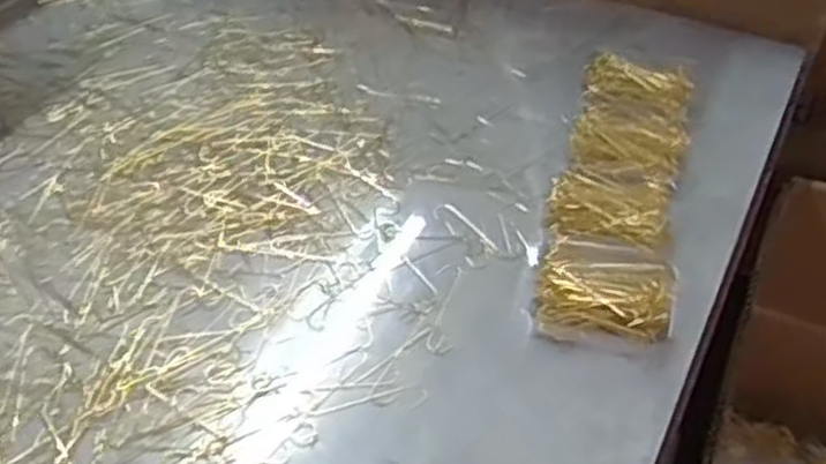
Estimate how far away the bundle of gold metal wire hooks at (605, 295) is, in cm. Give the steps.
Endpoints: (535, 288), (675, 288)
Physical size ≈ 7.7 cm
Size in the image = 675 − 535 = 140 px
Focal length ≈ 850 px
Depth = focal length × physical size / size in the image = 850 × 7.7 / 140 = 46.8 cm
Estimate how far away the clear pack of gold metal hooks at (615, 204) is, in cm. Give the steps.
Endpoints: (547, 202), (669, 222)
Physical size ≈ 7.3 cm
Size in the image = √((669 − 547)² + (222 − 202)²) = 124 px
Depth = focal length × physical size / size in the image = 850 × 7.3 / 124 = 50.0 cm
